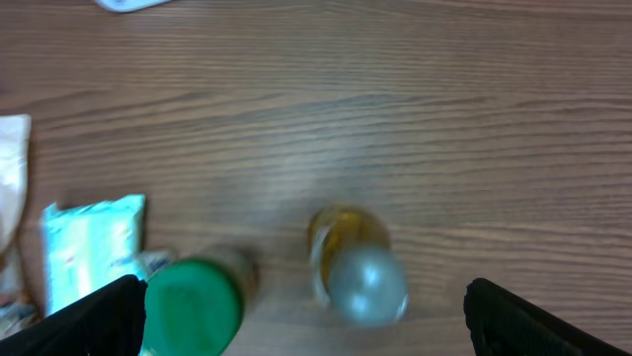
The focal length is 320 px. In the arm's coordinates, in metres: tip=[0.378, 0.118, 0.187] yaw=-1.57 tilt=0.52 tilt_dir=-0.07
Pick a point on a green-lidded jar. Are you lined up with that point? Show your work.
Green-lidded jar: pixel (200, 291)
Spot straight below the gripper: (308, 258)
Gap right in the image ≈ -0.066 m
Gap up in the image ≈ -0.028 m
Image right, in the arm's axes = (cos(yaw), sin(yaw)) = (cos(-1.57), sin(-1.57)) = (0.001, -1.000)
Image up, in the arm's axes = (-sin(yaw), cos(yaw)) = (1.000, 0.001)
Move = gap right × image right + gap up × image up = -0.066 × (0.001, -1.000) + (-0.028) × (1.000, 0.001) = (-0.028, 0.066) m
New position = tip + move = (0.378, 0.118) + (-0.028, 0.066) = (0.350, 0.184) m
Distance to move = √((-0.028)² + 0.066²) = 0.072 m
Lined up (within 0.02 m)? 0.072 ≥ 0.02, so no
